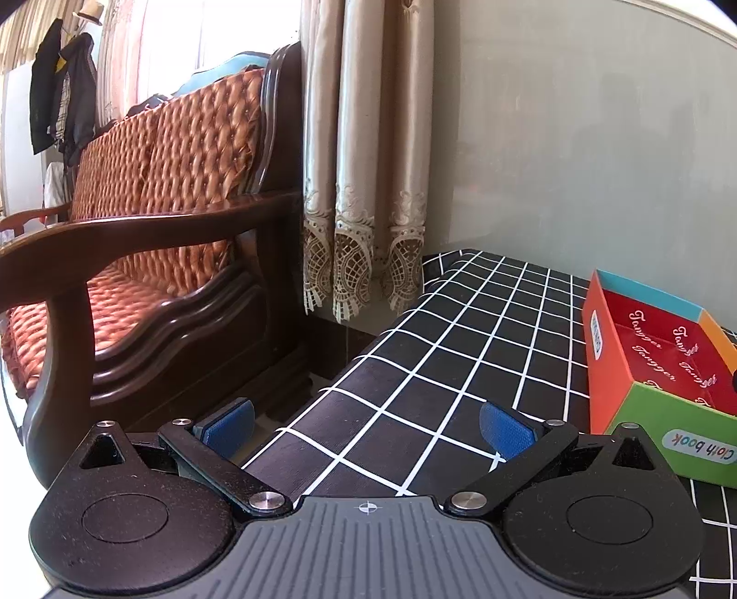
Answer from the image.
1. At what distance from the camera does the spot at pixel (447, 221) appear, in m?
0.62
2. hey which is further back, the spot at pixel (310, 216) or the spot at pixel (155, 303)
spot at pixel (155, 303)
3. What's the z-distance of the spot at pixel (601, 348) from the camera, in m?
0.22
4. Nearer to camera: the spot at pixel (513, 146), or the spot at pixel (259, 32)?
spot at pixel (513, 146)
